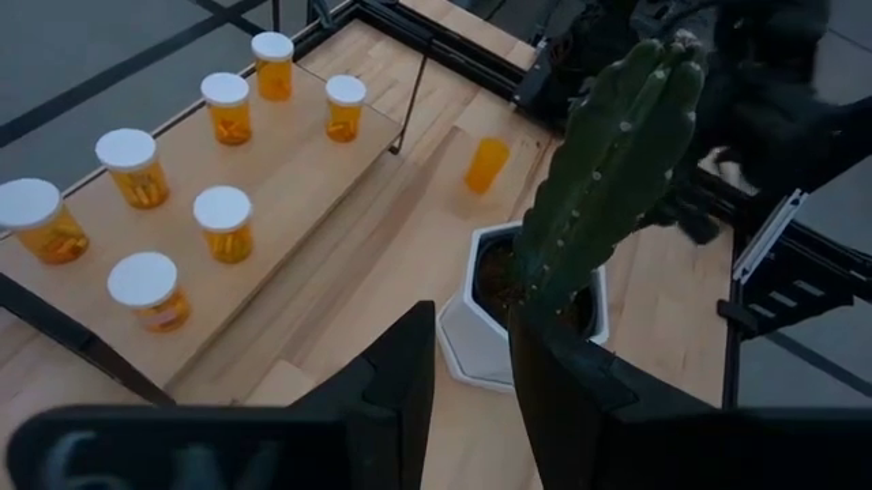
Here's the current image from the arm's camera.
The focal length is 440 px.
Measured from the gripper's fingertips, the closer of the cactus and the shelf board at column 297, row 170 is the cactus.
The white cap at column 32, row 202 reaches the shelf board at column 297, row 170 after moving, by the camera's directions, 15 centimeters to the right, 5 centimeters up and 16 centimeters forward.
